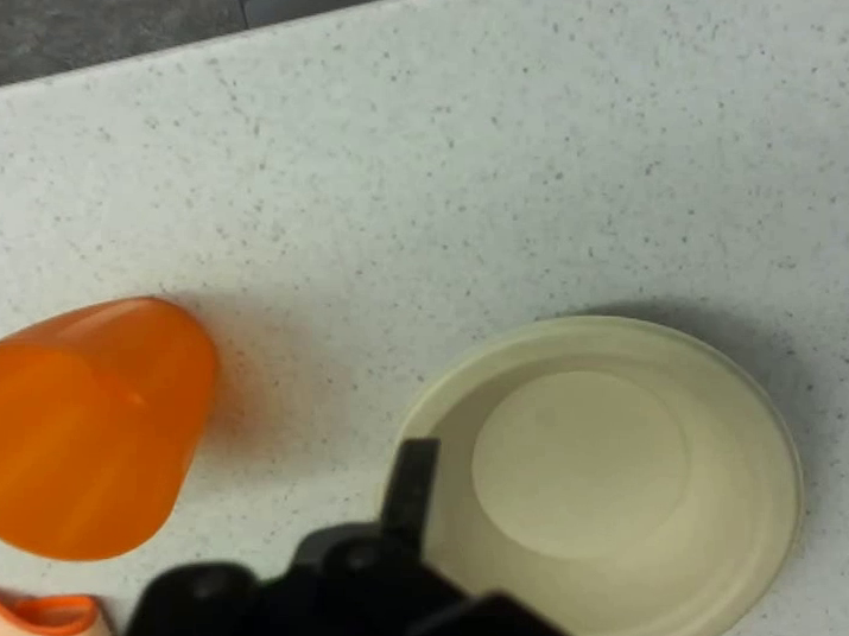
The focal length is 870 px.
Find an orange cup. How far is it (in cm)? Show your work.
Pixel: (67, 408)
Endpoints: (39, 324), (133, 547)
Span in pixels = sqrt((133 - 39)**2 + (547 - 324)**2) = 242 px
Real span ~ 7.6 cm
Distance = focal length * real span / span in pixels = 870 * 7.6 / 242 = 27.3 cm
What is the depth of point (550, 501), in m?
0.362
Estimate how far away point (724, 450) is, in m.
0.333
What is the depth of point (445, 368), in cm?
34.1
